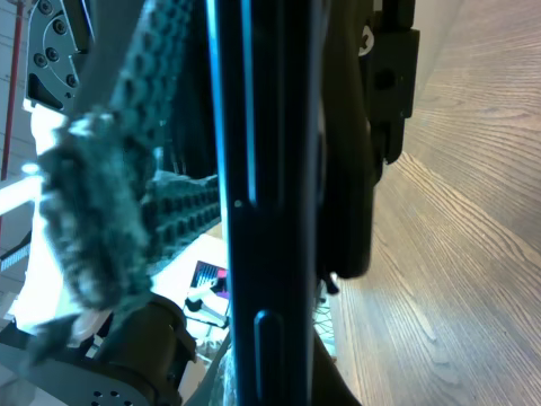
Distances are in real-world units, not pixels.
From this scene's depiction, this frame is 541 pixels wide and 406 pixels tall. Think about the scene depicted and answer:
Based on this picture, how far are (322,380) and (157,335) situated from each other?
28.5 centimetres

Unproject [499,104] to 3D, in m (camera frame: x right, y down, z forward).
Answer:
(0.308, -0.132, 0.473)

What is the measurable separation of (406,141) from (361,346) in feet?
1.417

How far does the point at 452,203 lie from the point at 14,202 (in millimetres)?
3445

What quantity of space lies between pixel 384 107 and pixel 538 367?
0.302 metres

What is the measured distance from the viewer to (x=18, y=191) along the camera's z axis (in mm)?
3045

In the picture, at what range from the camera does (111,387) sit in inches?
10.81

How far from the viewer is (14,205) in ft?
9.985

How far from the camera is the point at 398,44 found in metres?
0.120

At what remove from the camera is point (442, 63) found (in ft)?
2.354

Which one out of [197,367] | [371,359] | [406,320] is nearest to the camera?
[197,367]

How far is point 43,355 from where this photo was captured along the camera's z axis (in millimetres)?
273

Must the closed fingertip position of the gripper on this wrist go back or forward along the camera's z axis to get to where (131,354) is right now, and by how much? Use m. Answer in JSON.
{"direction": "forward", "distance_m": 0.197}

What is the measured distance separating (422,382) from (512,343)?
0.152 metres

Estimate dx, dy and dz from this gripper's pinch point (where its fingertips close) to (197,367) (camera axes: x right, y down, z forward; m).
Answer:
(-0.072, 0.119, 0.250)

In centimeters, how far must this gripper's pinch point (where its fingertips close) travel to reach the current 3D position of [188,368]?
27.2

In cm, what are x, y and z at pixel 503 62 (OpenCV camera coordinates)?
(32.8, -19.8, 49.6)

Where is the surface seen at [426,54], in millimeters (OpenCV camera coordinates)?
(363, -344, 828)

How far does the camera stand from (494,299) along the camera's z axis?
0.370m

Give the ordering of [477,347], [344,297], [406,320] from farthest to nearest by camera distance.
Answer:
[344,297] > [406,320] > [477,347]

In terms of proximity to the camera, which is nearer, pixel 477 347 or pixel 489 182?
pixel 477 347

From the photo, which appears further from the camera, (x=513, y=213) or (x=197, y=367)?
(x=513, y=213)

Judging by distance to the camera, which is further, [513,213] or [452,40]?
[452,40]

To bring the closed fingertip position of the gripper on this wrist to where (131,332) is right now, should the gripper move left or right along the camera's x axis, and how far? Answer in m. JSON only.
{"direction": "left", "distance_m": 0.119}

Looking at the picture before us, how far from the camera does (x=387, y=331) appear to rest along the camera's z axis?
22.67 inches

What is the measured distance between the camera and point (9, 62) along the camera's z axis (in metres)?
3.114

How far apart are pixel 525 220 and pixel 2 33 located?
389.5cm
